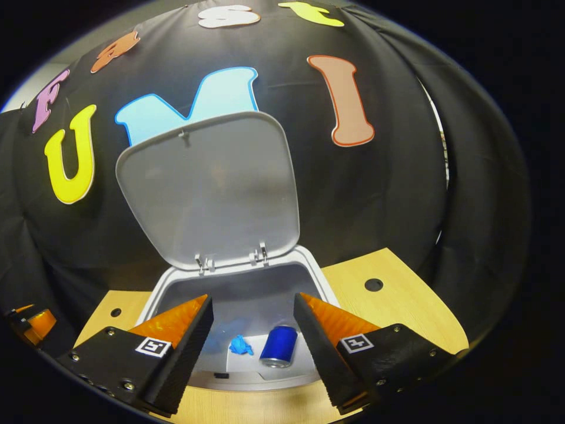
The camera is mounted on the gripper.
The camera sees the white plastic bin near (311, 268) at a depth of 20.5 cm.
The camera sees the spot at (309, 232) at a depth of 52.2 cm.
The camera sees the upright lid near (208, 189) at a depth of 17.8 cm.
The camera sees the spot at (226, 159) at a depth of 16.7 cm.
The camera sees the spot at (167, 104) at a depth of 29.1 cm.
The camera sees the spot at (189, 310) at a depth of 10.3 cm.
